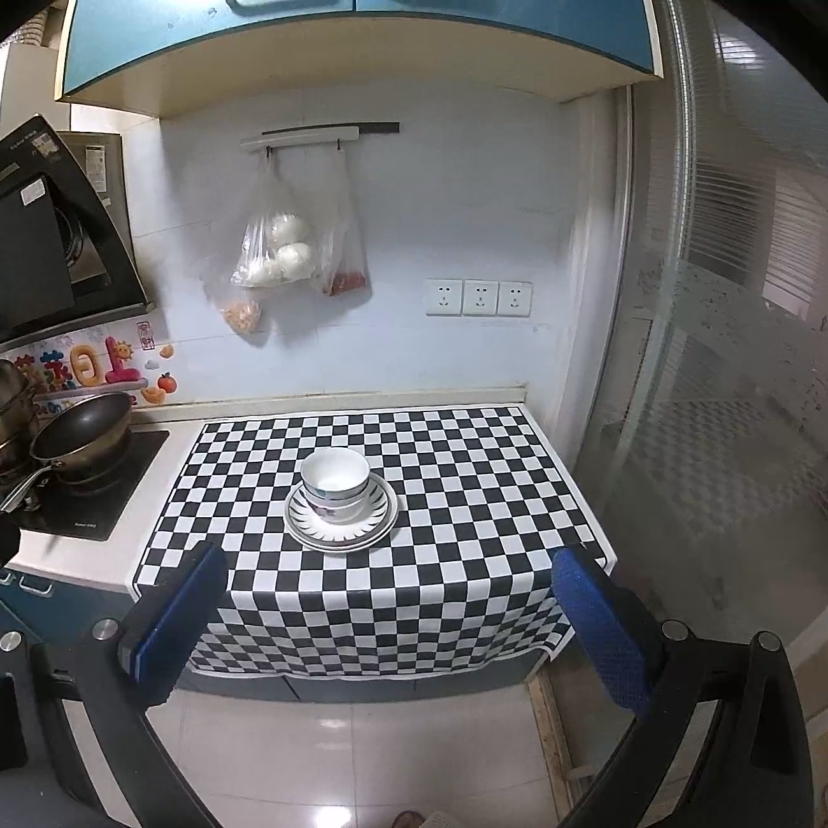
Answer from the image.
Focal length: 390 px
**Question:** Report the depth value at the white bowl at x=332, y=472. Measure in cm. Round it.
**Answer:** 65 centimetres

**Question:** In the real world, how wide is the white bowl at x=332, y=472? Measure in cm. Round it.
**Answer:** 11 centimetres

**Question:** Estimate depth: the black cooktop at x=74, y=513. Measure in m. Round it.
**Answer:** 0.68 metres

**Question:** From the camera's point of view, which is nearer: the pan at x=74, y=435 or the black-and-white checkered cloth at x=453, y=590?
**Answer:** The black-and-white checkered cloth

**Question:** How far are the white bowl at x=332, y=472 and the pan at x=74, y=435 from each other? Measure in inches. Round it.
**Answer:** 31 inches

